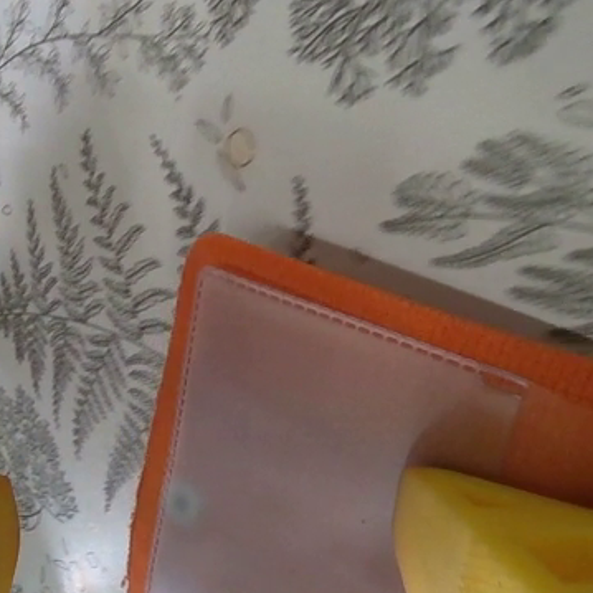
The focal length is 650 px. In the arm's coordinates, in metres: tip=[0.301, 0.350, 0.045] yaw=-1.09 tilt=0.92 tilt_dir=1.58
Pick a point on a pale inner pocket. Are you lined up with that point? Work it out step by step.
Pale inner pocket: at (313, 491)
Where the gripper would land if lowered straight down: (307, 463)
Offset right in the image ≈ 0.001 m
Offset up in the image ≈ -0.005 m
Image right, in the arm's axes = (cos(yaw), sin(yaw)) = (cos(-1.09), sin(-1.09)) = (0.462, -0.887)
Image up, in the arm's axes = (-sin(yaw), cos(yaw)) = (0.887, 0.462)
Move = offset right × image right + offset up × image up = 0.001 × (0.462, -0.887) + (-0.005) × (0.887, 0.462) = (-0.004, -0.003) m
Target = tip + move = (0.301, 0.350) + (-0.004, -0.003) = (0.297, 0.347) m
Length of the move = √((-0.004)² + (-0.003)²) = 0.005 m
Lined up (within 0.02 m)? 0.005 < 0.02, so yes
